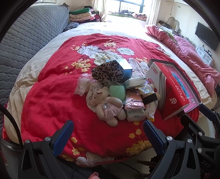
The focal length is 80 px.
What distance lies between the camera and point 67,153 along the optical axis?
0.152m

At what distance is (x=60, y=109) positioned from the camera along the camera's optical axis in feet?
0.696

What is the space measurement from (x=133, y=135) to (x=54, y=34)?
1.225 m

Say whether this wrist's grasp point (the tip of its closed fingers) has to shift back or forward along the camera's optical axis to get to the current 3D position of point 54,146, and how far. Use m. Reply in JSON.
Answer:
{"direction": "back", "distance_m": 0.074}

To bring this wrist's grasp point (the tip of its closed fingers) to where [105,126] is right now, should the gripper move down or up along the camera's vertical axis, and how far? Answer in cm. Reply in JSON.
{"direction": "down", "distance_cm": 4.0}

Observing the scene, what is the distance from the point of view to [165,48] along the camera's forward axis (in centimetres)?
63.9

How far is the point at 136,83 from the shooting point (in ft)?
0.684

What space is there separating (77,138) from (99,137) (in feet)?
0.178

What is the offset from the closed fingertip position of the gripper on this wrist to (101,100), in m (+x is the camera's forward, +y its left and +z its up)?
(0.077, 0.018, 0.024)

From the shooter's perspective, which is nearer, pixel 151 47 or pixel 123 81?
pixel 123 81

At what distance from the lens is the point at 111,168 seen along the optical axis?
1.571ft

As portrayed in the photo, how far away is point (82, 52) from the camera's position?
402mm

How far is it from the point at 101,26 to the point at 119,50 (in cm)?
89.7

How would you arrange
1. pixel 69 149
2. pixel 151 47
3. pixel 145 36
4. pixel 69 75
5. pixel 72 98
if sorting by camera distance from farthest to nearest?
pixel 145 36 → pixel 151 47 → pixel 69 75 → pixel 72 98 → pixel 69 149

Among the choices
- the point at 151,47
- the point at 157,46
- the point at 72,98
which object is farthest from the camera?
the point at 157,46

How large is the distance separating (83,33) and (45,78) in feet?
2.247

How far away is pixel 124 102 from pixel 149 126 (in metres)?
0.108

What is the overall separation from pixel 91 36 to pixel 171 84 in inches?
25.04

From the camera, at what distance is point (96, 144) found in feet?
0.594

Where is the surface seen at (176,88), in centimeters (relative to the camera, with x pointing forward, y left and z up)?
(18.5, -19.3, 2.3)

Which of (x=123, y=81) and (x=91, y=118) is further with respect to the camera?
(x=123, y=81)

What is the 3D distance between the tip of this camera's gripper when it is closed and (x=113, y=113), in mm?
63

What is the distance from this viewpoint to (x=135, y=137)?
0.194 meters

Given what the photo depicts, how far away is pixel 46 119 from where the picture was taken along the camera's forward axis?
18.8 centimetres

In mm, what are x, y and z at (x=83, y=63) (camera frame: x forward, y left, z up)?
(338, 114, 143)

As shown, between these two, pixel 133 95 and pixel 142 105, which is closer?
pixel 142 105

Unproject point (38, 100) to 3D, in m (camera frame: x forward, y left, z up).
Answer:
(0.211, 0.238, -0.013)
